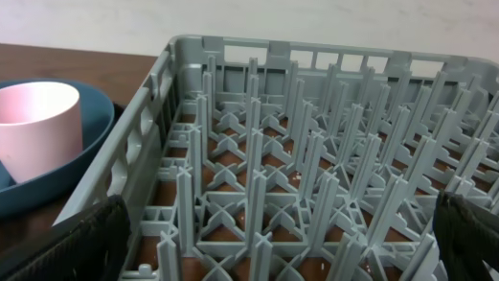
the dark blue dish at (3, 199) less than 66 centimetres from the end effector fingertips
yes

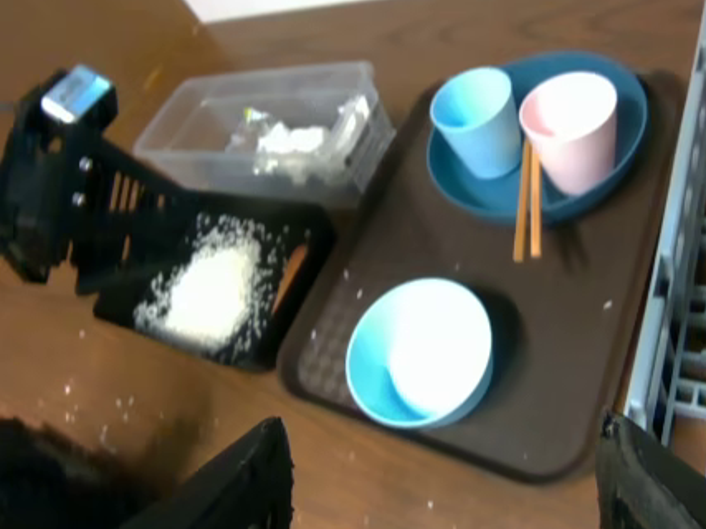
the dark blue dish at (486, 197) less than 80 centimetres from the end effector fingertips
yes

